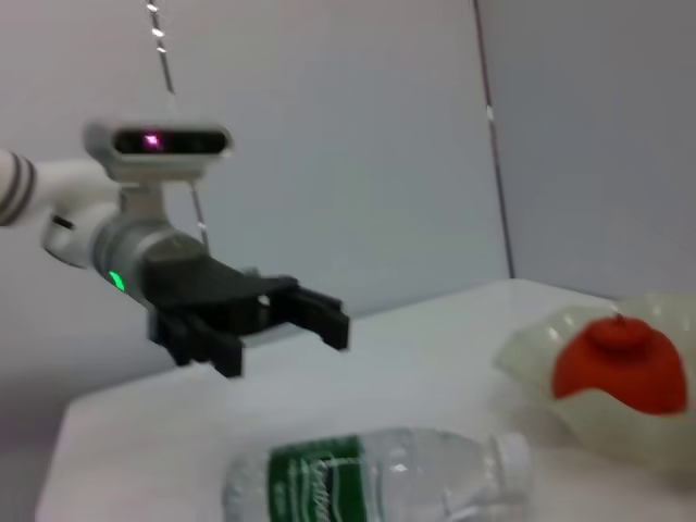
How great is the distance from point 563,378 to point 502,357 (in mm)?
46

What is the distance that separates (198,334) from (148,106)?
19.53 inches

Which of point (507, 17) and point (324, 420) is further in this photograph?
point (507, 17)

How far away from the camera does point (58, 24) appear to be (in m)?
0.741

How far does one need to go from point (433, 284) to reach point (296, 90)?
1.049 ft

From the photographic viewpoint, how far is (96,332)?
2.647 feet

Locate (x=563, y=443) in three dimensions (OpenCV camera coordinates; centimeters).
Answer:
(14.5, 12.6, 46.3)

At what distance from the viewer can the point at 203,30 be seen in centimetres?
78.5

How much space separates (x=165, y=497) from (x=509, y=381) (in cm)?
30.1

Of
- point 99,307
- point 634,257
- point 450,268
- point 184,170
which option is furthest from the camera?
point 450,268

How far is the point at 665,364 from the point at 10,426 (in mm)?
708

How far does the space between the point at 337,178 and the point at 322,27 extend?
187 millimetres

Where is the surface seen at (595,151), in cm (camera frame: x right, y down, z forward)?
(26.0, -12.0, 71.8)

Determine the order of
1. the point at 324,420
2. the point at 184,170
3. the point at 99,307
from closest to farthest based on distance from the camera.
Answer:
the point at 184,170 < the point at 324,420 < the point at 99,307

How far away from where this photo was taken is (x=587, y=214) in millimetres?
754

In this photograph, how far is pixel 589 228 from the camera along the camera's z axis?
0.758 metres

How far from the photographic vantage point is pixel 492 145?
0.902 metres

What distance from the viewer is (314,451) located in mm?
385

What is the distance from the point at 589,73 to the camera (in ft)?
2.286

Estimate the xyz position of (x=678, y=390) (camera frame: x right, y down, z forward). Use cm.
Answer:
(21.9, 8.7, 45.1)

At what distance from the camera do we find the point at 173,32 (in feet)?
2.547

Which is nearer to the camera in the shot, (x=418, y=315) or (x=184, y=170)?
(x=184, y=170)

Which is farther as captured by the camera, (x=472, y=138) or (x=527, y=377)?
(x=472, y=138)
